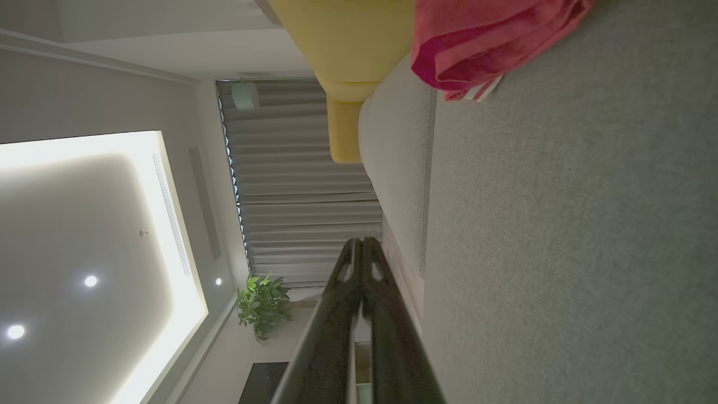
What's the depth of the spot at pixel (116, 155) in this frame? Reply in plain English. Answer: Roughly 236.3 centimetres.
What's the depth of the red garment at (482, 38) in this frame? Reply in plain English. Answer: Roughly 13.6 centimetres.
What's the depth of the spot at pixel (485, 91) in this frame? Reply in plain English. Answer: Roughly 20.4 centimetres.
